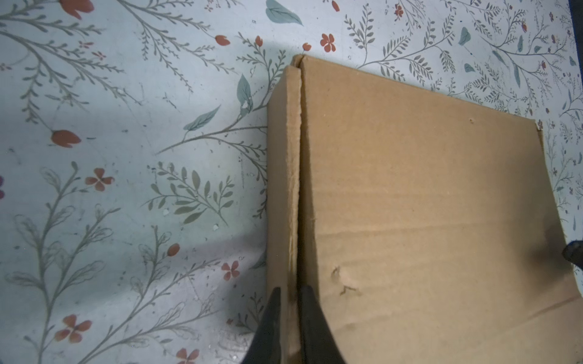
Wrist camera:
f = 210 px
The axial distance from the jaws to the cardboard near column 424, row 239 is 1.5 in.
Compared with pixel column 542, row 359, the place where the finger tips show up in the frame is higher.
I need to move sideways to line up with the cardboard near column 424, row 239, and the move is 3.4 in right.
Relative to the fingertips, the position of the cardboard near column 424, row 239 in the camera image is higher.
